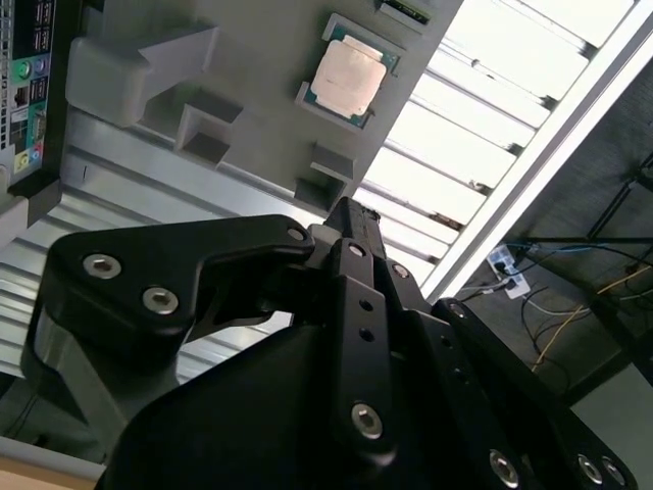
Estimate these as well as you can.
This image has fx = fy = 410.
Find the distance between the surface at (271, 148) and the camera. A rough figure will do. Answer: Around 32 centimeters.
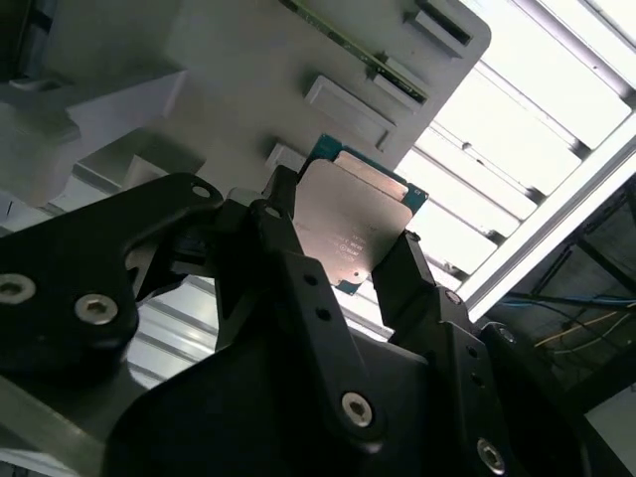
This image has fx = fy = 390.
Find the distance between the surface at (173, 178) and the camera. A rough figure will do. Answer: Around 10 centimeters.
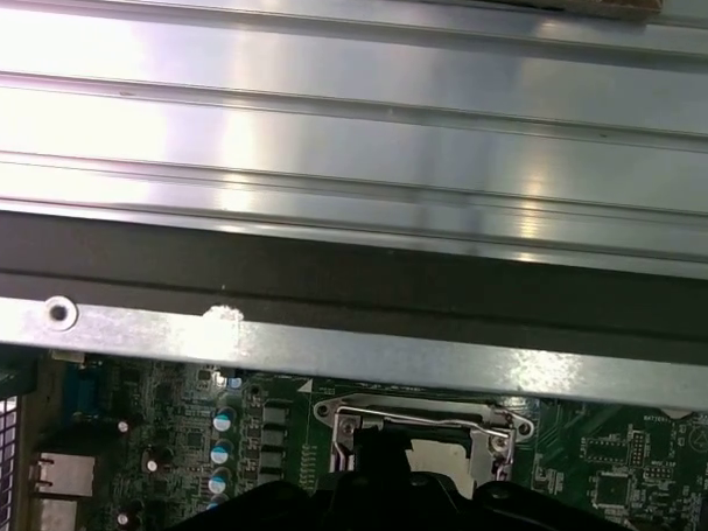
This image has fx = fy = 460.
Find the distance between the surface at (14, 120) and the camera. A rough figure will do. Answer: Around 23 centimeters.
